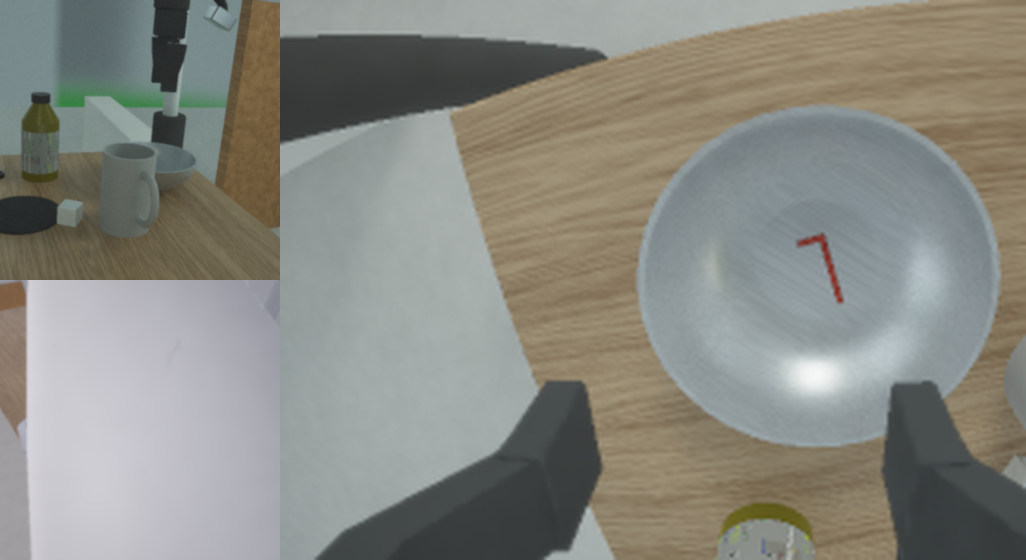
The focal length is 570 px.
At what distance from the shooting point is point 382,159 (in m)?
1.324

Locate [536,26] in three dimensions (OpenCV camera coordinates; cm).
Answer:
(-26.5, -53.8, 113.9)

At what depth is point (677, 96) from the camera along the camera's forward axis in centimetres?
25.5

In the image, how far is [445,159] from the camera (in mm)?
1286

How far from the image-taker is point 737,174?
0.245m

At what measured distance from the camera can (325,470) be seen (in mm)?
1804

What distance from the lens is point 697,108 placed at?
0.255 m

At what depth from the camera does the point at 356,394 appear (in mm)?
1618

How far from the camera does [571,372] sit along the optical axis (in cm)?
31.8

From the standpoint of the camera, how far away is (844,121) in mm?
208
